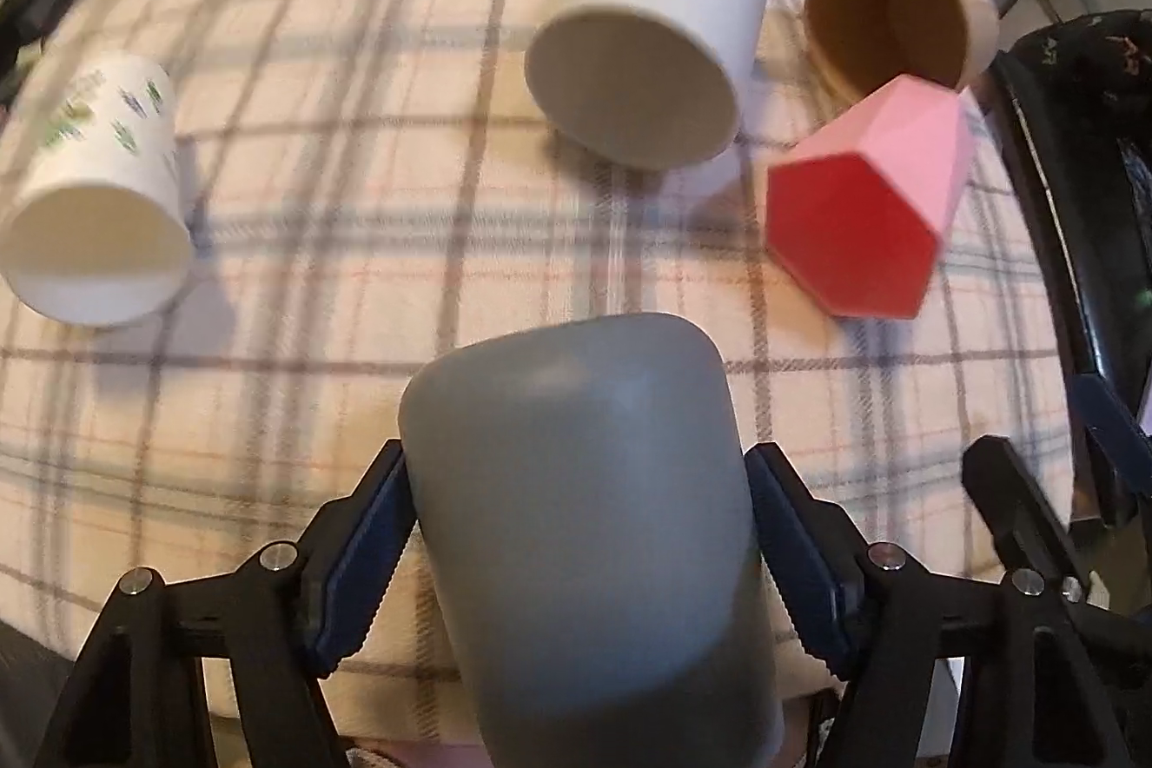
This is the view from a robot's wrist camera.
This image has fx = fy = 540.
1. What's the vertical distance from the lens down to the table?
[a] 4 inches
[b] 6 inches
[b]
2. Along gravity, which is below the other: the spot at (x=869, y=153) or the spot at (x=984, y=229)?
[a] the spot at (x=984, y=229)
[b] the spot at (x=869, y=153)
[a]
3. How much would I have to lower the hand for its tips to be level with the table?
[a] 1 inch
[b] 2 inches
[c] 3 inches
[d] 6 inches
[a]
